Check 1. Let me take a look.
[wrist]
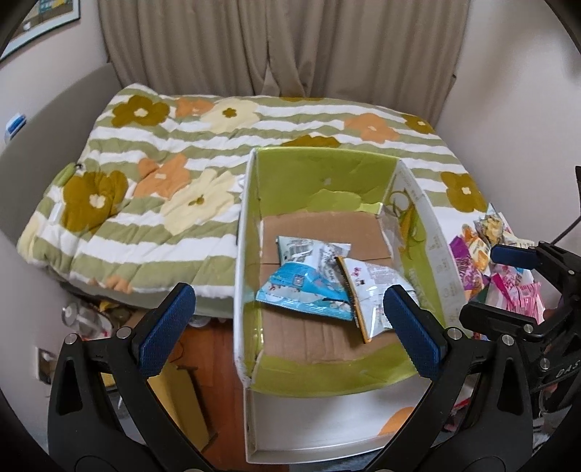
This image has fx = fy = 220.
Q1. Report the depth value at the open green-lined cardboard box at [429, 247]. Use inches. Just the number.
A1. 10.4

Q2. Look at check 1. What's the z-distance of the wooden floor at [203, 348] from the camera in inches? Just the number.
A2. 30.7

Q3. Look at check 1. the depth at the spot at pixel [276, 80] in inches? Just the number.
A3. 42.2

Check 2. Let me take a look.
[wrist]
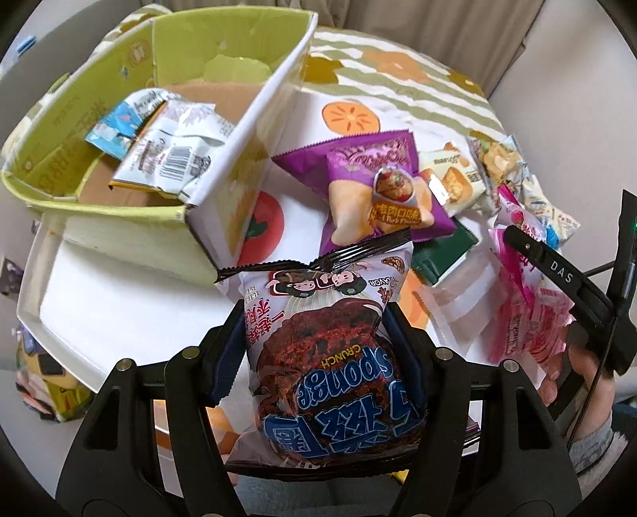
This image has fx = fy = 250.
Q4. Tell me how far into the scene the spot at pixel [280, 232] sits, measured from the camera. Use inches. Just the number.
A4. 8.4

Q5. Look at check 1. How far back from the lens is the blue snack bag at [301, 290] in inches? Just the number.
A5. 10.0

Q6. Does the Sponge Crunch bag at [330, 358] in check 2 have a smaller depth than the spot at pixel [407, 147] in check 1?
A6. Yes

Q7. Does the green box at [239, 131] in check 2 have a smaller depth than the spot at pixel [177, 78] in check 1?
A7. Yes

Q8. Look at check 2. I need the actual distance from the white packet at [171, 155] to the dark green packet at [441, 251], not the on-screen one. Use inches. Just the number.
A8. 10.0

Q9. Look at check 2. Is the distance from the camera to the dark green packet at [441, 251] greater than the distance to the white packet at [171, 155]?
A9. Yes

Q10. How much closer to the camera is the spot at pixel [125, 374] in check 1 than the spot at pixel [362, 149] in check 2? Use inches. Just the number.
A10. 4.7

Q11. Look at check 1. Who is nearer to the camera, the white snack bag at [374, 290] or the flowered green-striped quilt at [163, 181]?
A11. white snack bag

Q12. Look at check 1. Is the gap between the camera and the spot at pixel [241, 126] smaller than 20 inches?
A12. No

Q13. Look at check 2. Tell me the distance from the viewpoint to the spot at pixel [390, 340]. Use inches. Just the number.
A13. 3.5

